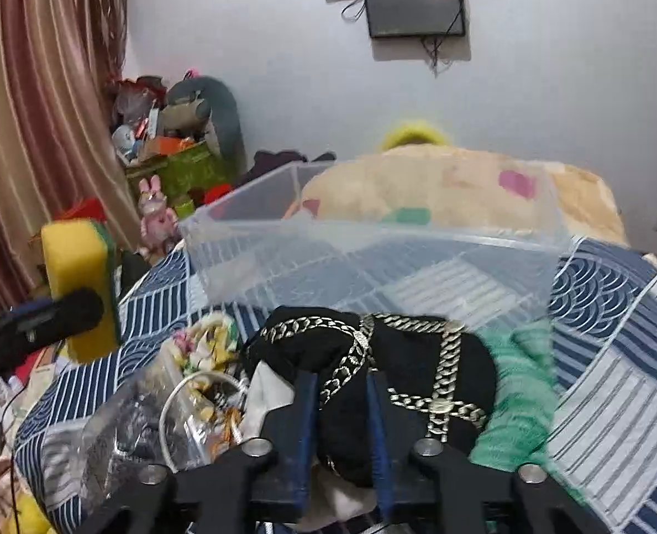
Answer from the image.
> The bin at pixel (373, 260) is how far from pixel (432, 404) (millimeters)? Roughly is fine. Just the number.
88
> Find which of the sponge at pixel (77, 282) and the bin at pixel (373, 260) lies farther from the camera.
bin
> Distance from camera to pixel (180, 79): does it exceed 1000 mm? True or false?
true
